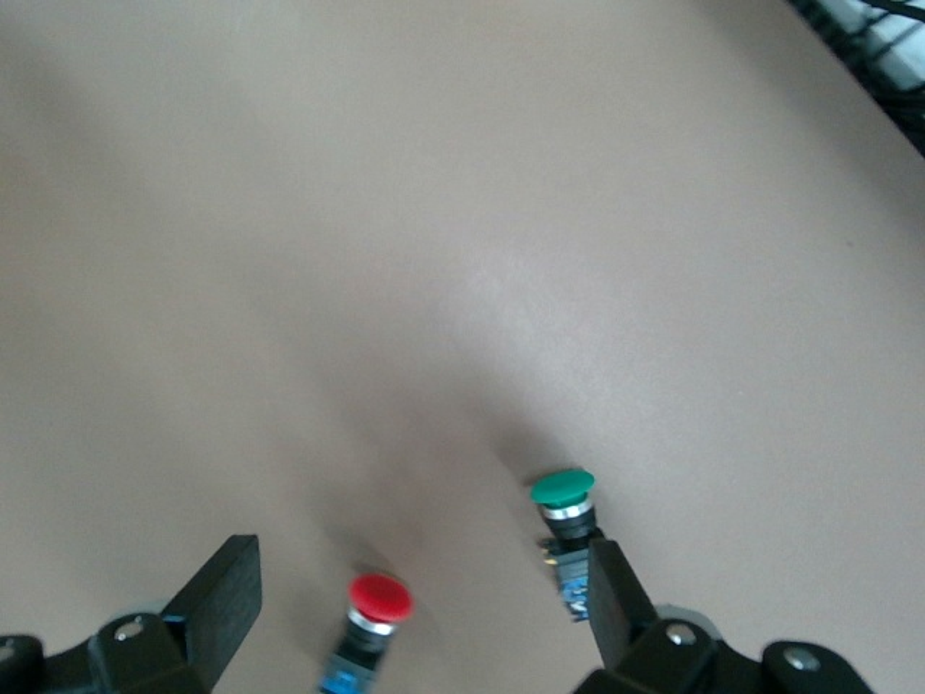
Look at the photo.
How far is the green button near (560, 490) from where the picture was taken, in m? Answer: Estimated at 0.315 metres.
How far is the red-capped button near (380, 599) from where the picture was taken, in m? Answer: Estimated at 0.321 metres.
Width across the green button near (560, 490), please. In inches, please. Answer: 0.8 inches, roughly.
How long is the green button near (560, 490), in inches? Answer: It comes to about 1.4 inches.
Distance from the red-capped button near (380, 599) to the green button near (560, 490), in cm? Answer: It comes to 12.1 centimetres.
